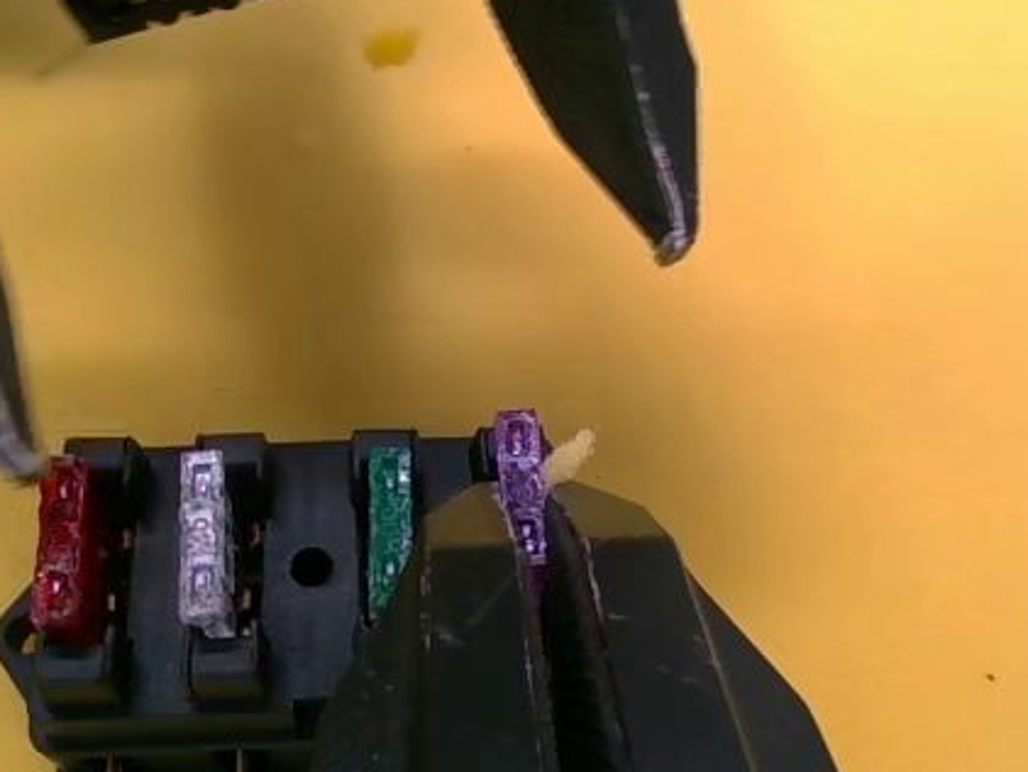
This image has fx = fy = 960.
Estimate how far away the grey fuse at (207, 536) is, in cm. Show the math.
Actual size ≈ 2.2 cm
Edge pixels: (207, 450), (207, 636)
Size in the image = 636 - 450 = 186 px
Distance from the camera = focal length * actual size / size in the image = 960 * 2.2 / 186 = 11.4 cm
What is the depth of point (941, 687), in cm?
13.0
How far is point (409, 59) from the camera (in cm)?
19.0
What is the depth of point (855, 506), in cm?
14.4
